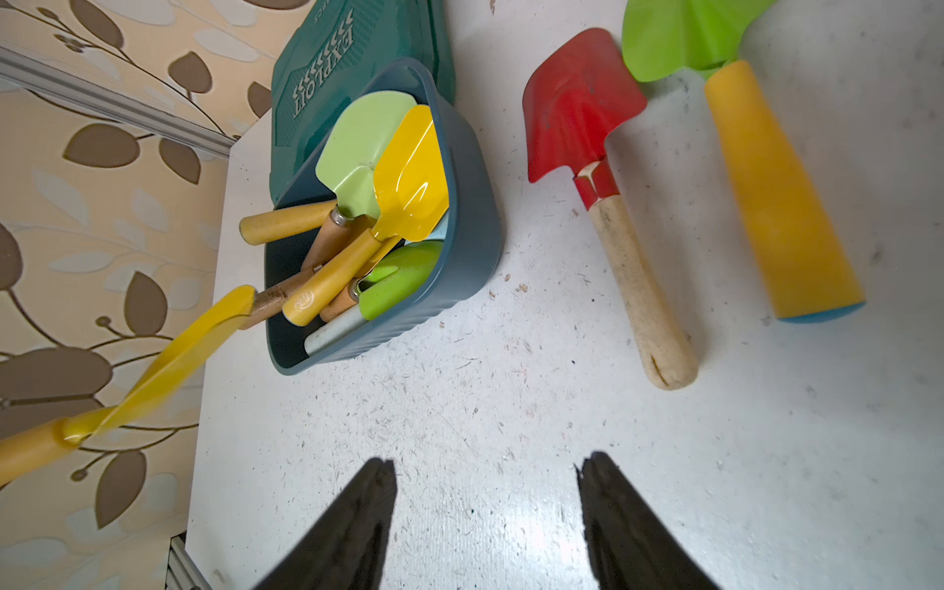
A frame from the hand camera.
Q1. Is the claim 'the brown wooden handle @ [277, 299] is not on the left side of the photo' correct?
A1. no

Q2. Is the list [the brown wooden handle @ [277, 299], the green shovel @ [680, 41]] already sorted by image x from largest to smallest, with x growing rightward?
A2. no

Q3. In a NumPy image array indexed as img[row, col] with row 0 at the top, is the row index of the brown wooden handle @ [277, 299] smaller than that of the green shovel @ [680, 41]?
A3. no

